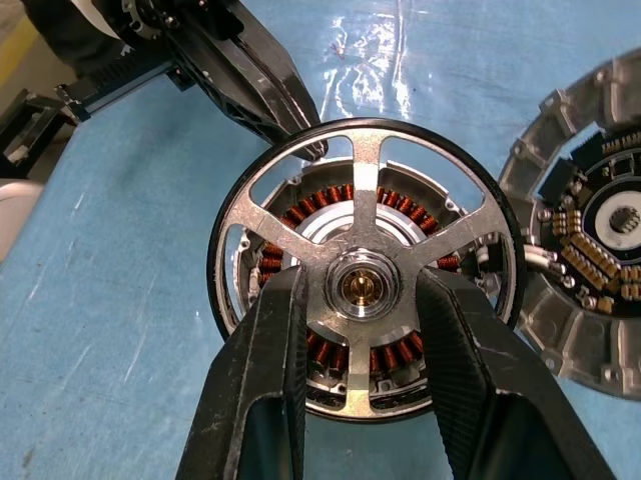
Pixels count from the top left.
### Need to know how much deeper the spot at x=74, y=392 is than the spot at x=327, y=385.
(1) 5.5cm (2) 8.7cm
(1) 5.5cm

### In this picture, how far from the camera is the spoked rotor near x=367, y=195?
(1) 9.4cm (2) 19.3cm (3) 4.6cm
(1) 9.4cm

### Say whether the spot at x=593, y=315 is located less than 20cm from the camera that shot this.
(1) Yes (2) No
(1) Yes

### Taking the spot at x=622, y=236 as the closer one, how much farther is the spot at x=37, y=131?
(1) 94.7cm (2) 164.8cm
(1) 94.7cm

